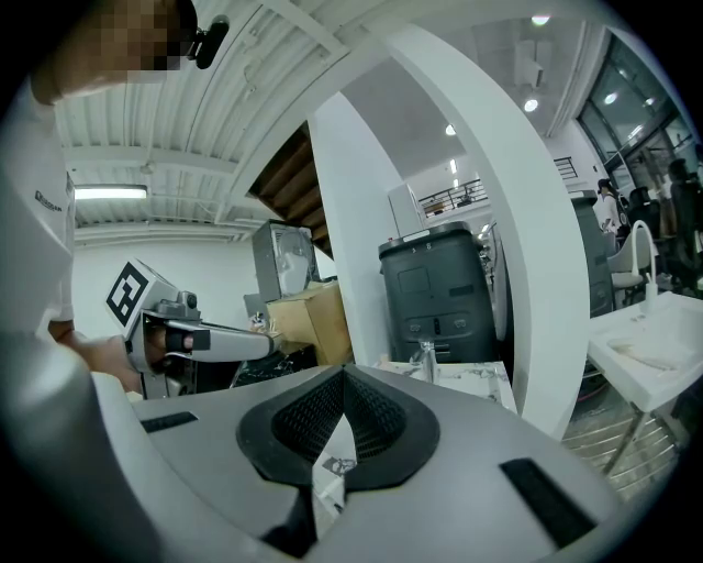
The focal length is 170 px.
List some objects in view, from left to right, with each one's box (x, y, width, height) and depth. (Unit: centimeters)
cardboard box: [268, 282, 84, 83]; 90.1 cm
dark gray plastic bin: [379, 222, 119, 141]; 77.5 cm
silver metal faucet: [410, 341, 28, 43]; 46.6 cm

